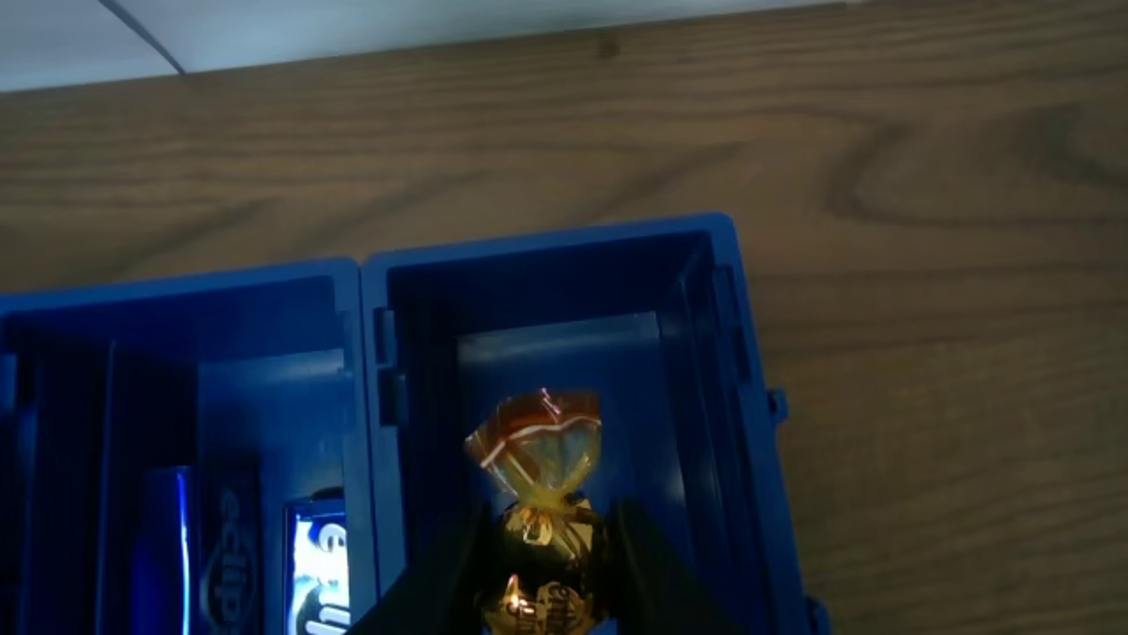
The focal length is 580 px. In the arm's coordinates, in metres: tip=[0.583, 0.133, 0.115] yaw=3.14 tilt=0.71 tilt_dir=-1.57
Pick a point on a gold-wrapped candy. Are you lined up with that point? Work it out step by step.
Gold-wrapped candy: pixel (536, 461)
Where the gripper would land, going straight down: (562, 500)
Gap right in the image ~ -0.004 m
Gap up in the image ~ 0.007 m
Image right, in the arm's axes = (cos(yaw), sin(yaw)) = (cos(3.14), sin(3.14)) = (-1.000, 0.002)
Image up, in the arm's axes = (-sin(yaw), cos(yaw)) = (-0.002, -1.000)
Move = gap right * image right + gap up * image up = -0.004 * (-1.000, 0.002) + 0.007 * (-0.002, -1.000) = (0.004, -0.007) m
New position = tip + move = (0.583, 0.133) + (0.004, -0.007) = (0.587, 0.126) m
Length of the move = sqrt(0.004**2 + (-0.007)**2) = 0.008 m
Lined up (within 0.02 m)? 0.008 < 0.02, so yes
